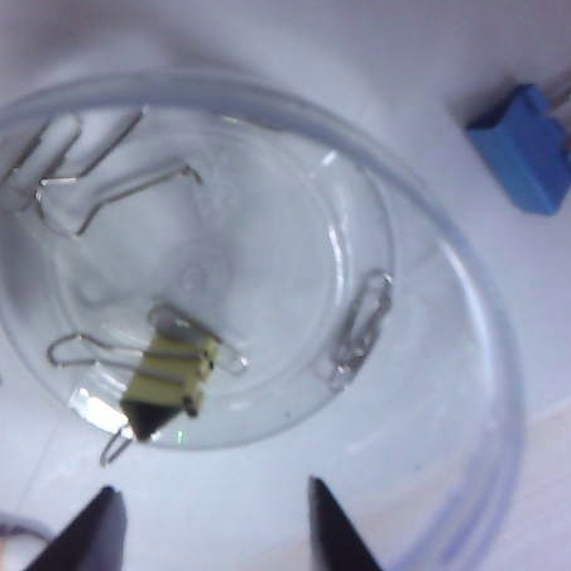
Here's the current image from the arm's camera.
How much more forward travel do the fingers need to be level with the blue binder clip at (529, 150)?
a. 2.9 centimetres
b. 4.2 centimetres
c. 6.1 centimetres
c. 6.1 centimetres
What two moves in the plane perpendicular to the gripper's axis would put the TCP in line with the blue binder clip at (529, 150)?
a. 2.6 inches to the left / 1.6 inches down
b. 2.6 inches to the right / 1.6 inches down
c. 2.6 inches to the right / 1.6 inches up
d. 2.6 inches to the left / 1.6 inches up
c. 2.6 inches to the right / 1.6 inches up
